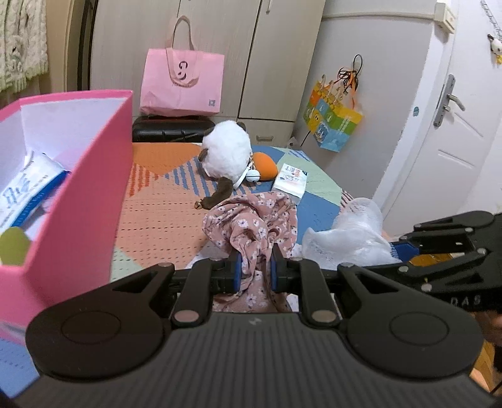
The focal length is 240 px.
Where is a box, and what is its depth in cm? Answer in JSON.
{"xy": [290, 182], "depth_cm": 31.5}
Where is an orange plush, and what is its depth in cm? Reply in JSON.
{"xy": [267, 169], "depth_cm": 32.8}
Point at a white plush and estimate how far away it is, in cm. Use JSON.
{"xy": [227, 145], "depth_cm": 29.5}
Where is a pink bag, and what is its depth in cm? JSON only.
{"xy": [182, 81], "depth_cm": 78.0}
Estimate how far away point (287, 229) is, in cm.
15.9
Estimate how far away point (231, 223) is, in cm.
15.1
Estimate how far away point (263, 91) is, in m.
1.060
